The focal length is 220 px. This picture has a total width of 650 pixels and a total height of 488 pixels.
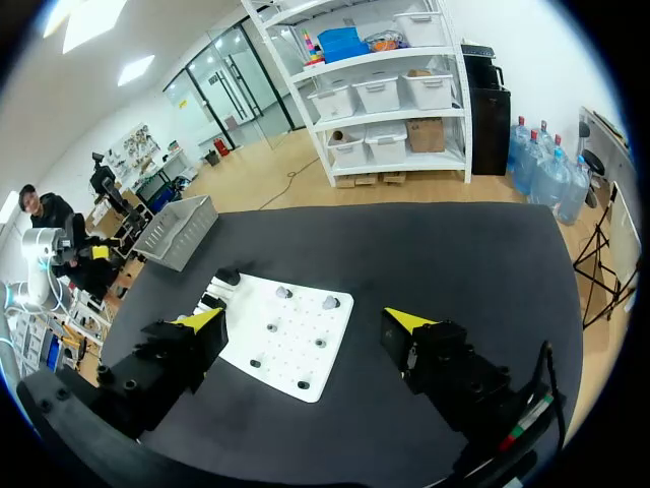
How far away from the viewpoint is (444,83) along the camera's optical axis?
813 millimetres

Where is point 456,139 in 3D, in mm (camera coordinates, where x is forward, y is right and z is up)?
(1389, 1231, 832)

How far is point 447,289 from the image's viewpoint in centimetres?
24.0

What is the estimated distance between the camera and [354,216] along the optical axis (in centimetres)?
39.9

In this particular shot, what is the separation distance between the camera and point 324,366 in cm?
23.3

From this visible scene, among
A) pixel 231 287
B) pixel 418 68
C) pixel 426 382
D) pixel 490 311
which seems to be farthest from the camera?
pixel 418 68

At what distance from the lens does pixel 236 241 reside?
19.45 inches

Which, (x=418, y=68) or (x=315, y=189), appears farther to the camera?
(x=315, y=189)

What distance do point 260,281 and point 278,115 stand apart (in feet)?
12.23

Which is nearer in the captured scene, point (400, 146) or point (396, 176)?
point (400, 146)

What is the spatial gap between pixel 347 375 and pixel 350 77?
1.90 metres

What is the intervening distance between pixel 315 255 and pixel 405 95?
1433 millimetres

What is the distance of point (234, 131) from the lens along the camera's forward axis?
383.5 centimetres

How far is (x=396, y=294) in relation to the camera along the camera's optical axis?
0.878 ft

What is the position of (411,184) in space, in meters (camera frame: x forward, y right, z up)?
(1.497, 0.768, 0.407)

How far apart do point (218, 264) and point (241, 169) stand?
118.11 inches

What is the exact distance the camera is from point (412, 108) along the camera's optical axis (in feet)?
3.56

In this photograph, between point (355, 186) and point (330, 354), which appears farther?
point (355, 186)

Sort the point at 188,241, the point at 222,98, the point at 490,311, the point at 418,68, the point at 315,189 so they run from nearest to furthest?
the point at 490,311 → the point at 188,241 → the point at 418,68 → the point at 315,189 → the point at 222,98

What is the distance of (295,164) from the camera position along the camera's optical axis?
2.47 m

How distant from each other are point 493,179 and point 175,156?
16.582 feet

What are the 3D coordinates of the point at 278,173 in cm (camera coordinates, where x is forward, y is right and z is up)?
(245.6, -39.4, 75.9)

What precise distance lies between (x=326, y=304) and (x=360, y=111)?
146.5 cm
